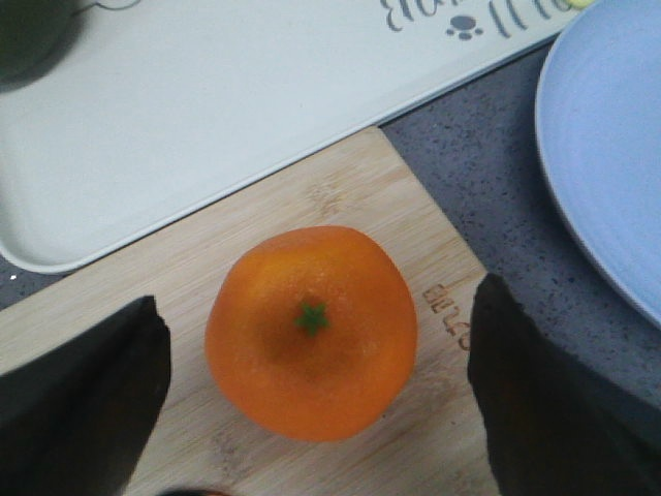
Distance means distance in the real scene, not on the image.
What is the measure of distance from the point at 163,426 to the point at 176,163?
0.420 feet

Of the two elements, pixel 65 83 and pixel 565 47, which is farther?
pixel 65 83

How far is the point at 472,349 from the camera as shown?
0.114 meters

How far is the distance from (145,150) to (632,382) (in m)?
0.254

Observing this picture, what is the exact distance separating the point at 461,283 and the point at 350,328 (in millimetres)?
78

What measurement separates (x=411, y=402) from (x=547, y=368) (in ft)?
0.415

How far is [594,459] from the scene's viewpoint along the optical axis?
0.071 m

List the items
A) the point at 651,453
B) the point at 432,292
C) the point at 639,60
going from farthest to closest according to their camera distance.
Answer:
the point at 639,60, the point at 432,292, the point at 651,453

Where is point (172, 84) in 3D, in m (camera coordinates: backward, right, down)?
(-0.285, -0.089, -0.079)

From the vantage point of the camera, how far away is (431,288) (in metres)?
0.218

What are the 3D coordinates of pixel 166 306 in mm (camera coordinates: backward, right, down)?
(-220, -71, 35)

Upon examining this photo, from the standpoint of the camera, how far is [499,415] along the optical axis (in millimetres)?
99

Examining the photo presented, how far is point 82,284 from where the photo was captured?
224mm

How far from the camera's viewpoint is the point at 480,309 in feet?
0.360

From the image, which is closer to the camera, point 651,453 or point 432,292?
point 651,453

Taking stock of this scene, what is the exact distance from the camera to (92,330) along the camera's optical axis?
8.9cm

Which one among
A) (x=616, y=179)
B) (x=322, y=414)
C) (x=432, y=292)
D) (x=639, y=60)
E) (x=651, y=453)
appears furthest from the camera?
(x=639, y=60)

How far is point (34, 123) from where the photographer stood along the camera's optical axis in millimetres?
277

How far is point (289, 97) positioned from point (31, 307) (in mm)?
160

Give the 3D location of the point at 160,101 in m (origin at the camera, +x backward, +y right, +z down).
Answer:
(-0.280, -0.094, -0.068)

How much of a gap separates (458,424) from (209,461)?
9.7 centimetres

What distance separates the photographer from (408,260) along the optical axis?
0.733ft

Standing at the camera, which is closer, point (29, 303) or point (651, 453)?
point (651, 453)
